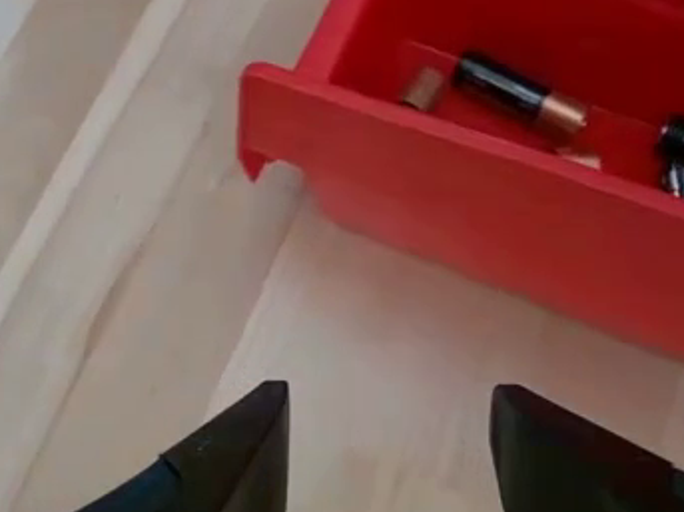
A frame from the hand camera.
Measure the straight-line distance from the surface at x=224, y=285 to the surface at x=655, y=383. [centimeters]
14.9 centimeters
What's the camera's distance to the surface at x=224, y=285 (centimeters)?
22.9 centimeters
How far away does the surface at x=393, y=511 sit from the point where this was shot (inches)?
8.0 inches
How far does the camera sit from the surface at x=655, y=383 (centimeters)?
21.4 centimeters
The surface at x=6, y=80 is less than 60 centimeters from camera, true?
Yes
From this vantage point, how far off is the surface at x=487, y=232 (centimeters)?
17.2 centimeters
